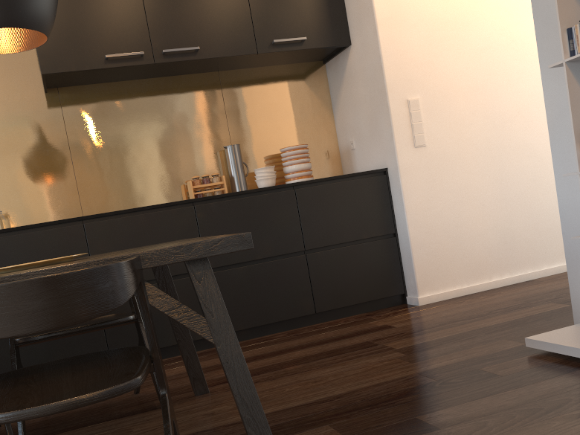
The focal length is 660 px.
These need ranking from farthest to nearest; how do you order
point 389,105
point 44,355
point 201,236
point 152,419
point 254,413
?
point 389,105 > point 201,236 > point 44,355 > point 152,419 > point 254,413

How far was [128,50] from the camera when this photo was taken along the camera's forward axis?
3.99 metres

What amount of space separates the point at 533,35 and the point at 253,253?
2.36m

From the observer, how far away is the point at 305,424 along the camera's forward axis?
2.17 m

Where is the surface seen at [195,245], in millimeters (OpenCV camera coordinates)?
(-254, 74, 1756)

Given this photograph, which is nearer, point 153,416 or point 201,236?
point 153,416

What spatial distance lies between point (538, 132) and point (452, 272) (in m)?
1.13

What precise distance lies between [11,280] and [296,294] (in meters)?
2.53

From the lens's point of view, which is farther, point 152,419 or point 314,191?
point 314,191

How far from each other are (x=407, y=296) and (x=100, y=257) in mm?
2750

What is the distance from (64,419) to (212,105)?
2.51 m

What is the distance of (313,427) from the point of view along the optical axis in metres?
2.12

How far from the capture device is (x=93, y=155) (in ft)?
14.3

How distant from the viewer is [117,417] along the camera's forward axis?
8.73ft

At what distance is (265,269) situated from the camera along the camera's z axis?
13.0ft

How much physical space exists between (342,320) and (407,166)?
103cm

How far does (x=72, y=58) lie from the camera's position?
153 inches

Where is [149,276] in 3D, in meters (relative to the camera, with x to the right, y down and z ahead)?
(-0.81, 0.34, 3.74)

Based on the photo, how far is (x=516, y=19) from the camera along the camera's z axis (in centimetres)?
442

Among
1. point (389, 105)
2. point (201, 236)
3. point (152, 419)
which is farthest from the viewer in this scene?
point (389, 105)

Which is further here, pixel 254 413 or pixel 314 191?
pixel 314 191

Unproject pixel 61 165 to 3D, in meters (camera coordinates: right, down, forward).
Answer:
(-1.48, -0.33, 4.29)

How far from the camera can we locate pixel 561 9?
239cm
